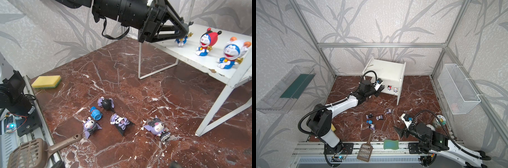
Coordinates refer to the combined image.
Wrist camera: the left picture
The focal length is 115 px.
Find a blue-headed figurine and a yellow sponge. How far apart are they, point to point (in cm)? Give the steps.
Blue-headed figurine: pixel (96, 115), depth: about 36.2 cm
Yellow sponge: pixel (47, 81), depth: about 53.9 cm
Offset in the image plane: about 28.7 cm
Depth offset = 53.9 - 36.2 = 17.7 cm
Straight-line distance = sqrt(offset in the image plane^2 + depth offset^2) = sqrt(28.7^2 + 17.7^2) = 33.7 cm
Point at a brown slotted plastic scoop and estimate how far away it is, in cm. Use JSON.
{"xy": [26, 160], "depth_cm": 29.0}
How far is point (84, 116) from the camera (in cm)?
39.8
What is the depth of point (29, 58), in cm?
63.0
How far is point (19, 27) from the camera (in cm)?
55.4
